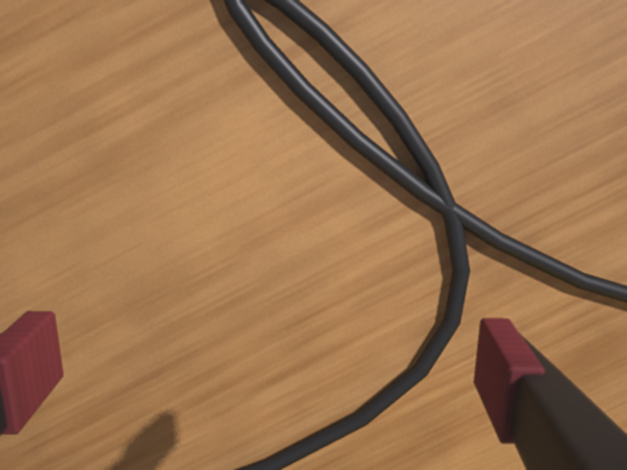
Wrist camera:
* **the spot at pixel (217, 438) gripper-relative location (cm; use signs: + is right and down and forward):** [-3.1, +9.5, +9.7]
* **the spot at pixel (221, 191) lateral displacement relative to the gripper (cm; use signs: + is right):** -2.5
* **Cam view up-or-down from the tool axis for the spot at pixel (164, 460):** down
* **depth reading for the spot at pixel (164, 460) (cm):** 23.4
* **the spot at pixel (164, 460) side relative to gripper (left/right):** left
